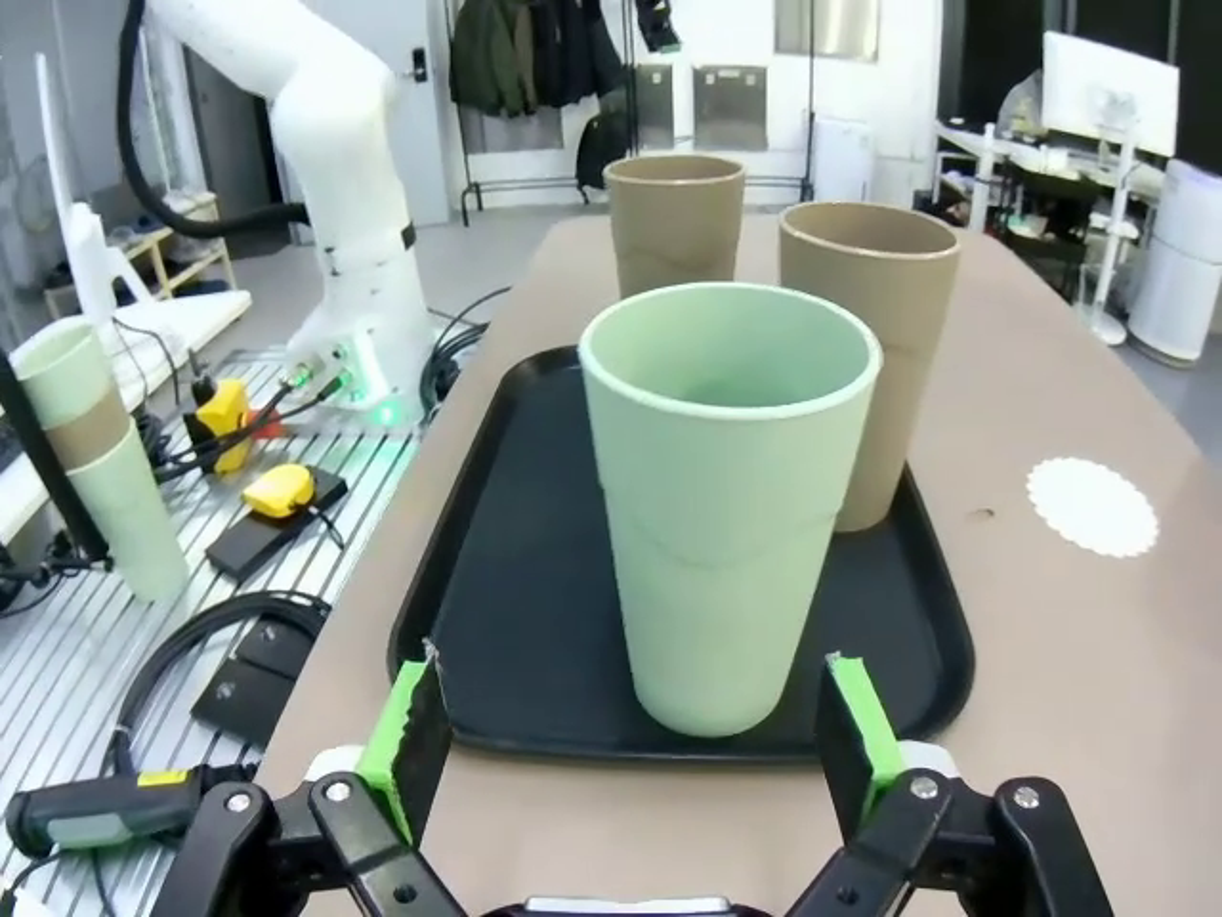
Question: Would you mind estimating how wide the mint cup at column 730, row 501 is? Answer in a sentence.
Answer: The mint cup at column 730, row 501 measures 0.072 m across.

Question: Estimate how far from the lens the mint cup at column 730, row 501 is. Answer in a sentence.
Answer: Measured from the camera, the mint cup at column 730, row 501 is 0.180 m away.

